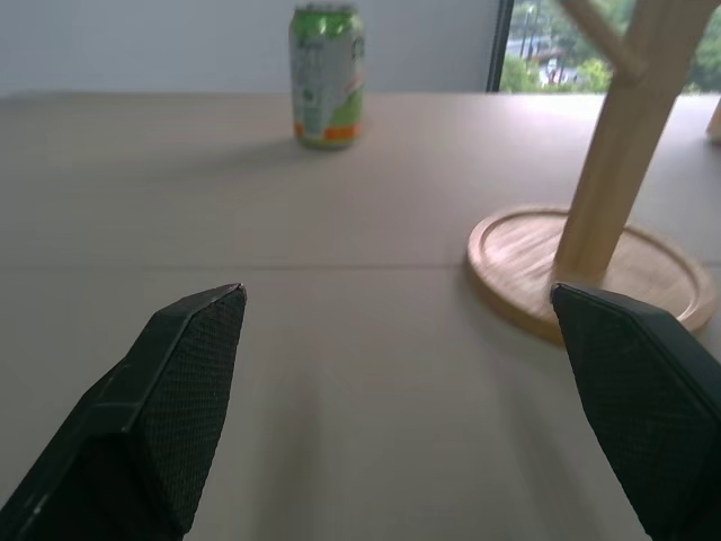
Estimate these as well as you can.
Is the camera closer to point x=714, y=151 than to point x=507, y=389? nope
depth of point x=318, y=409 0.167 m
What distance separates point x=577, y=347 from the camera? 0.092 m
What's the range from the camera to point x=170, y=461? 0.064 m
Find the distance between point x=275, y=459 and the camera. 0.150 m
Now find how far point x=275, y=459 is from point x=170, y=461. 0.093 m
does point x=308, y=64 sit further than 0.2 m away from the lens yep
